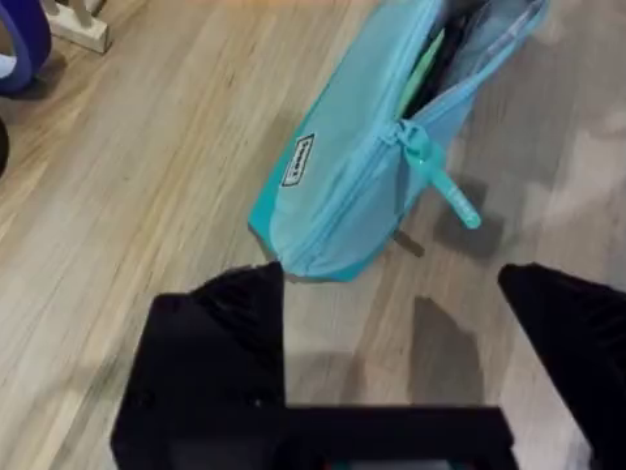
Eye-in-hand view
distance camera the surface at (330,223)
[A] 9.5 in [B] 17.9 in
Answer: [A]
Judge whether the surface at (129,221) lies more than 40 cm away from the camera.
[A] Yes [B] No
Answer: [B]
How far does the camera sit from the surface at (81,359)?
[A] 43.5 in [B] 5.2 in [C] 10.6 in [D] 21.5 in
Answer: [C]
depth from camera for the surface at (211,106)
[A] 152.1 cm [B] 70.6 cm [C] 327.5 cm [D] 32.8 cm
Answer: [D]
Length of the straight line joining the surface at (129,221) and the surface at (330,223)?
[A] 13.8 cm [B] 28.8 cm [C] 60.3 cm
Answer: [A]
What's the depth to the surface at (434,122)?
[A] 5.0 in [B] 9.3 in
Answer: [B]
